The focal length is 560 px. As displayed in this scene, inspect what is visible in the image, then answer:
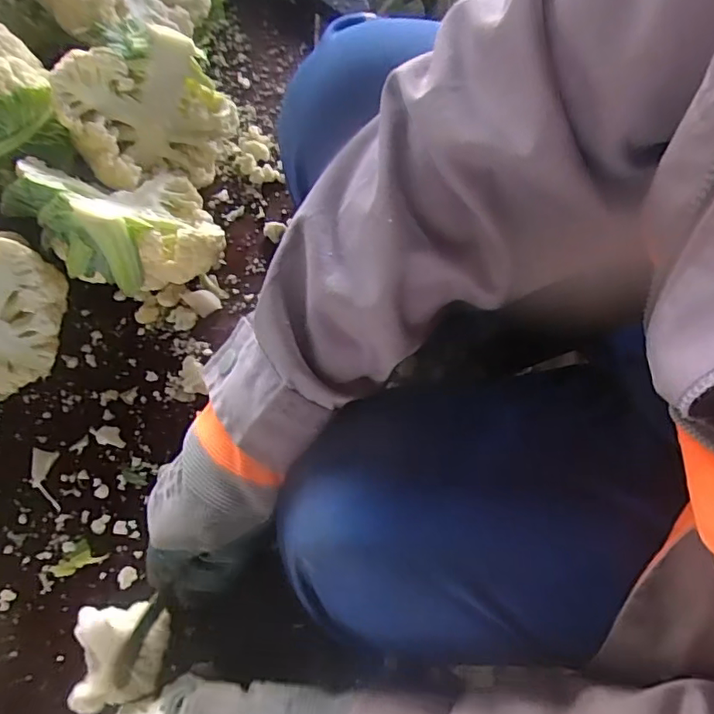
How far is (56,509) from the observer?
0.393 metres

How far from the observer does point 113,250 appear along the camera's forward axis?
370mm

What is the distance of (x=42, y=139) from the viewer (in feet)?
1.308

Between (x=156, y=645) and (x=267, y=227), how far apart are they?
1.010ft

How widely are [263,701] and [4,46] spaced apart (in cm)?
44.7

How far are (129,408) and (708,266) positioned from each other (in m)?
0.371

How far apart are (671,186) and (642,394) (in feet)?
0.549

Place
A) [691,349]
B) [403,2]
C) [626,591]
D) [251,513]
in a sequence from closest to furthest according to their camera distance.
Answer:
1. [691,349]
2. [626,591]
3. [251,513]
4. [403,2]

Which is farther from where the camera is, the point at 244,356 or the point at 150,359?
the point at 150,359

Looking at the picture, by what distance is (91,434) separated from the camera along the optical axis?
40.8 cm

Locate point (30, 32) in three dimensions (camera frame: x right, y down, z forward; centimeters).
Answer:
(-29.5, -29.3, 50.6)

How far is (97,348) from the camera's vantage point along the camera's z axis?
1.402 ft

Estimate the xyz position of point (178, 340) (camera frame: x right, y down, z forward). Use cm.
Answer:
(-13.7, -1.3, 43.2)

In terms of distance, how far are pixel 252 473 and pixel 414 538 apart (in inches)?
3.81

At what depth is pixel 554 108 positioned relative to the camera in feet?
0.689

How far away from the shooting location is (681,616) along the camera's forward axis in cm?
29.0

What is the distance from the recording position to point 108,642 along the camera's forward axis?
1.084 ft

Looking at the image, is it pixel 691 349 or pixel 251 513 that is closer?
pixel 691 349

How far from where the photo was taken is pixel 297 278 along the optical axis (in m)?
0.290

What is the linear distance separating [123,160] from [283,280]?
208 millimetres

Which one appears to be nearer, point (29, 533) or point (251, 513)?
point (251, 513)

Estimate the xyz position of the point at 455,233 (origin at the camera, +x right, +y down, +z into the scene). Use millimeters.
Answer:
(48, -61, 275)

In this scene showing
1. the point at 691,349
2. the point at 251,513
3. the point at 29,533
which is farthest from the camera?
the point at 29,533
